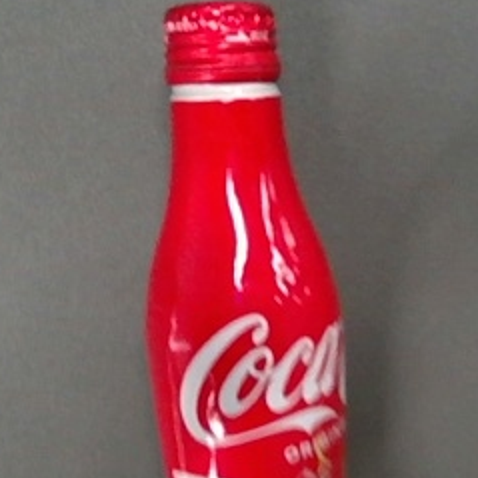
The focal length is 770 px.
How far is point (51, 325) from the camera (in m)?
0.217
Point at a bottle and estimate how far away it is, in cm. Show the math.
Location: (243, 301)
Edge pixels: (149, 361), (343, 352)
Span in the image = √((343 − 149)² + (361 − 352)²) = 194 px
Real span ≈ 4.5 cm
Depth = focal length × real span ÷ span in the image = 770 × 4.5 ÷ 194 = 17.9 cm
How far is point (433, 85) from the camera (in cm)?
21.1
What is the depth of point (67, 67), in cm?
19.9
